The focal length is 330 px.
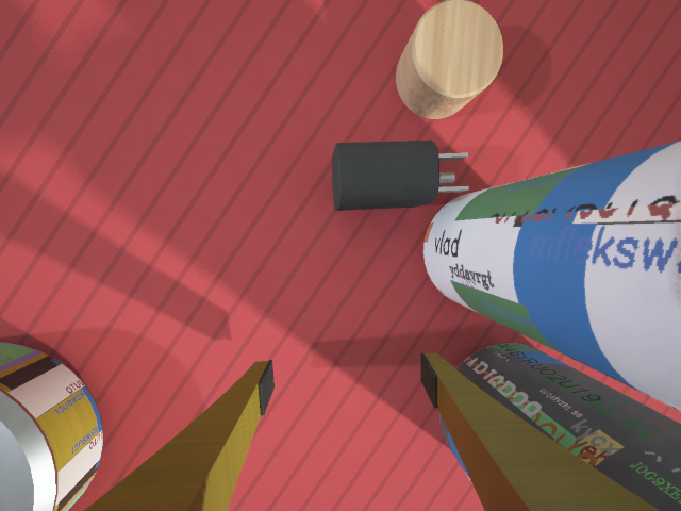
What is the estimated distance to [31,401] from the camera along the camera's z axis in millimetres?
118

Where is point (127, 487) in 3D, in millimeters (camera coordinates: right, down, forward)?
(-46, 50, 70)

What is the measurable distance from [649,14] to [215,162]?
21.6 centimetres

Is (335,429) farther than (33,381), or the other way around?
(335,429)

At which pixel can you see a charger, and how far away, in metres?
(389, 175), 0.115 metres

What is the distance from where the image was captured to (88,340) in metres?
0.144

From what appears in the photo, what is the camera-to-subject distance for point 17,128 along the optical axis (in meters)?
0.136

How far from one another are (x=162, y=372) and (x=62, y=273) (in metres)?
0.061

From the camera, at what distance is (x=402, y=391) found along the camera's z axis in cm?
15.8

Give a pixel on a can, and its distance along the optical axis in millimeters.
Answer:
(577, 263), 63 millimeters

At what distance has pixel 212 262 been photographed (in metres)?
0.146

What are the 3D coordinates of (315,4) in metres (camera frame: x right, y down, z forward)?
(-0.011, -0.109, 0.142)

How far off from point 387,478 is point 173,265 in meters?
0.145

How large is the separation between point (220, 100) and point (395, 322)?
12.7 cm

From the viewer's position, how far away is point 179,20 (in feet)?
0.452

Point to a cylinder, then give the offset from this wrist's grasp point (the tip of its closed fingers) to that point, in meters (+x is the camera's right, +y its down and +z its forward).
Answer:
(449,59), offset (0.039, -0.122, -0.013)

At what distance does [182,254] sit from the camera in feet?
0.475

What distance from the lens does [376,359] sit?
6.13 inches
